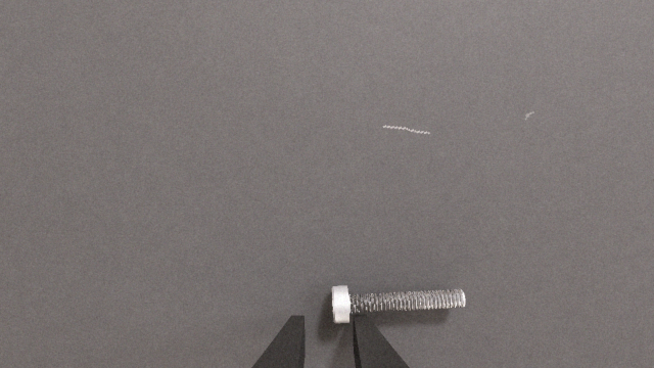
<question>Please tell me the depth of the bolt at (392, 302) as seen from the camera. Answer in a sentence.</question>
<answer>From where the picture was taken, the bolt at (392, 302) is about 4.6 in away.</answer>
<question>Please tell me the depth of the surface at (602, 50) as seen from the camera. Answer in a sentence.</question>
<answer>From where the picture was taken, the surface at (602, 50) is about 4.4 in away.</answer>
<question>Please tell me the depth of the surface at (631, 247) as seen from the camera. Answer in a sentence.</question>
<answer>From where the picture was taken, the surface at (631, 247) is about 4.8 in away.</answer>
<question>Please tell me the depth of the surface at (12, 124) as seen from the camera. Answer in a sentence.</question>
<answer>From where the picture was taken, the surface at (12, 124) is about 4.4 in away.</answer>
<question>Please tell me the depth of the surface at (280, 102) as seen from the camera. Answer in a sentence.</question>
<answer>From where the picture was taken, the surface at (280, 102) is about 4.4 in away.</answer>
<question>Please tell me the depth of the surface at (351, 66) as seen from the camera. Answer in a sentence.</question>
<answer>From where the picture was taken, the surface at (351, 66) is about 4.3 in away.</answer>
